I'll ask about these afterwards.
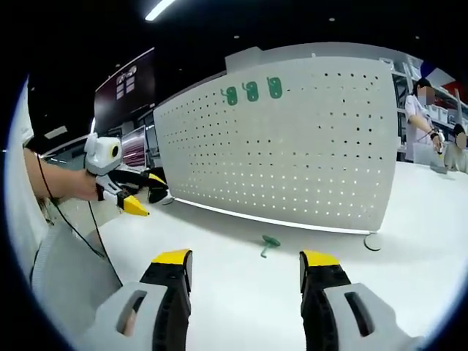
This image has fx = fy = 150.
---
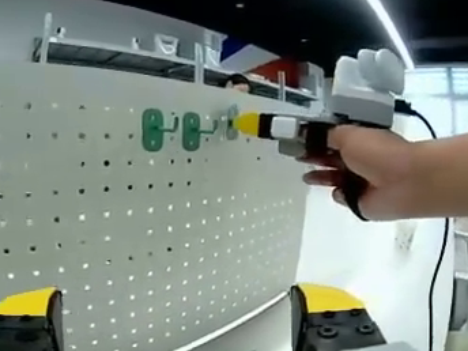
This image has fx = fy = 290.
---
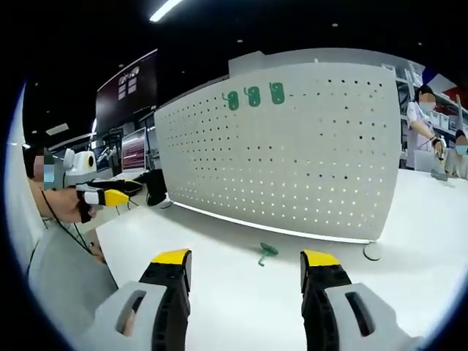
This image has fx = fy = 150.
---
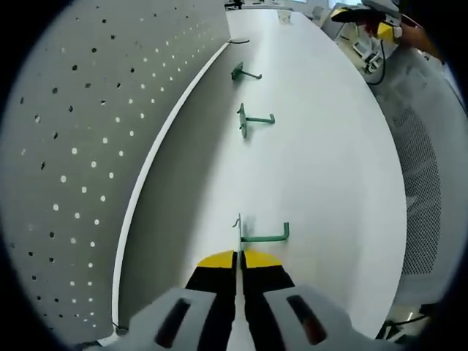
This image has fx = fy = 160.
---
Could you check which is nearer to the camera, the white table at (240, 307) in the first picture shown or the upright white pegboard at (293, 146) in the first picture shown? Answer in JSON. {"value": "white table"}
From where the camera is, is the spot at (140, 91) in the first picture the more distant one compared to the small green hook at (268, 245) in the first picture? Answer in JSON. {"value": true}
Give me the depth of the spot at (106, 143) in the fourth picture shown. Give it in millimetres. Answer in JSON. {"value_mm": 108}
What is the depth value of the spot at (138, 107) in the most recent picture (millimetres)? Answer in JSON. {"value_mm": 137}
